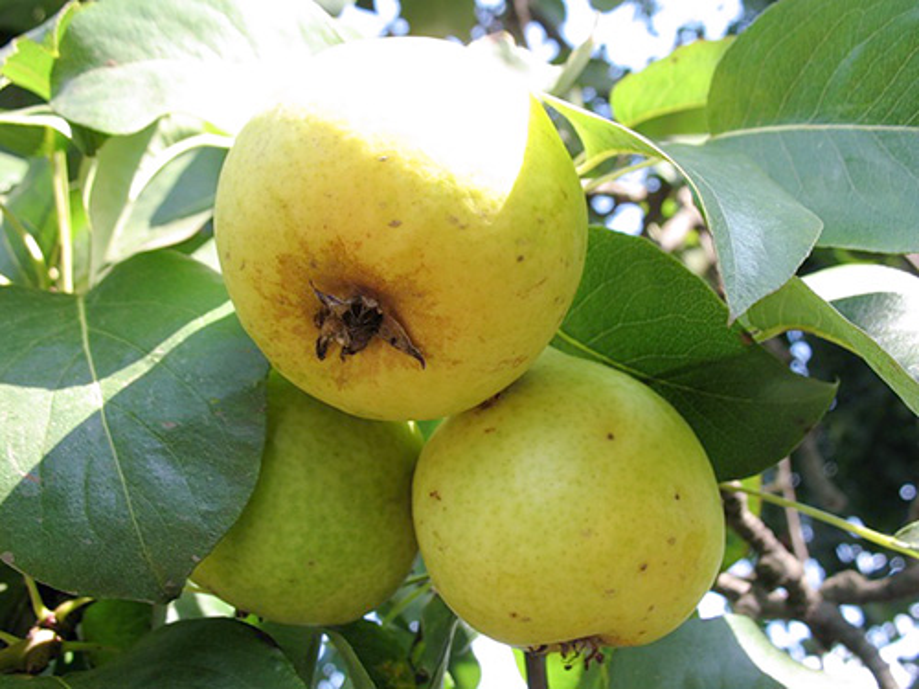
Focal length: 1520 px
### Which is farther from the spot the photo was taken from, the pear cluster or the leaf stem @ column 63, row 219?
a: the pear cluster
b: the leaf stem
b

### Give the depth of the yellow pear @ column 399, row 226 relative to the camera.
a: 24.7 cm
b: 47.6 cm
a

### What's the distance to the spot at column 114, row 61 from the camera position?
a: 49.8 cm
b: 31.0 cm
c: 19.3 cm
b

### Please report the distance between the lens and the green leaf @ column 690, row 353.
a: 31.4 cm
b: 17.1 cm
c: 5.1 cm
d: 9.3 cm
a

